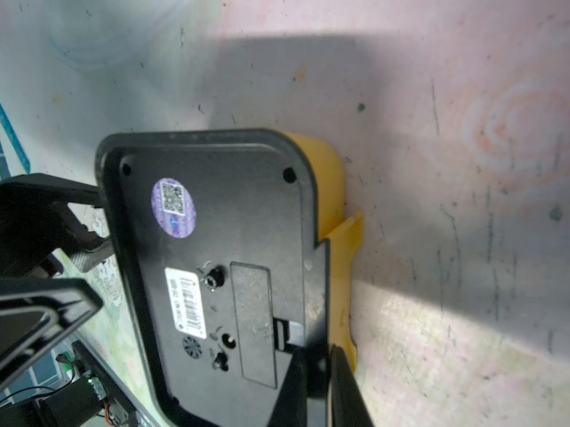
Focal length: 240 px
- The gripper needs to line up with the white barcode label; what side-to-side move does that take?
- 63 millimeters to the left
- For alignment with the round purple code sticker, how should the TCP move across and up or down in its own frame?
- 63 millimeters to the left, 45 millimeters up
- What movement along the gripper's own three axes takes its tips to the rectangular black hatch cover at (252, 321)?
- 28 millimeters to the left, 2 millimeters up, 15 millimeters forward
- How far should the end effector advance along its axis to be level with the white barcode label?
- around 28 millimeters
